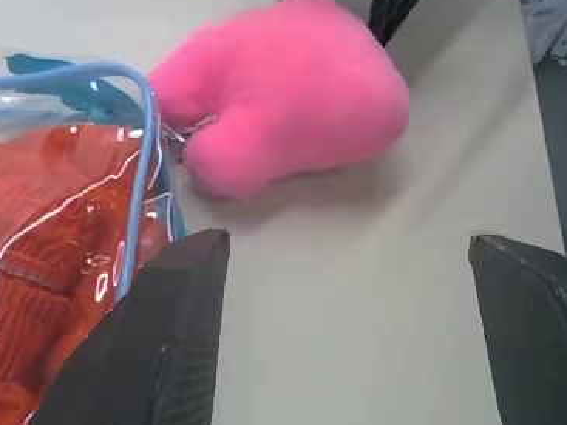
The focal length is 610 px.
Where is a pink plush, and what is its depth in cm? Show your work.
Pixel: (302, 91)
Edges: (179, 128), (388, 58)
Size in the image = sqrt((388 - 179)^2 + (128 - 58)^2) = 220 px
Actual size ≈ 9.1 cm
Depth = focal length * actual size / size in the image = 610 * 9.1 / 220 = 25.2 cm
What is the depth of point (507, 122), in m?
0.308
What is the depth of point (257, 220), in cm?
25.7
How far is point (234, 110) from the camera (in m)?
0.238
